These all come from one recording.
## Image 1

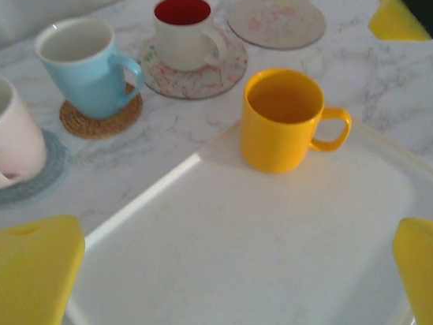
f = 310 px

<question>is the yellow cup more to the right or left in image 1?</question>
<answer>Right.</answer>
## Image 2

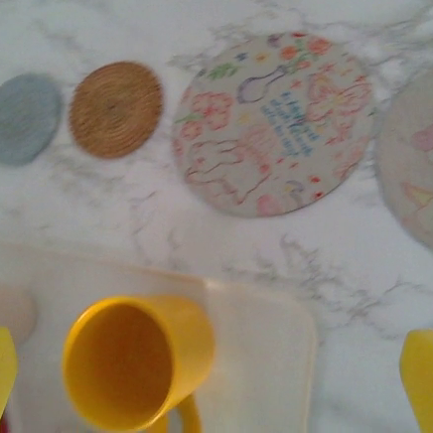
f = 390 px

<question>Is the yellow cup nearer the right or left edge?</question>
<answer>Left.</answer>
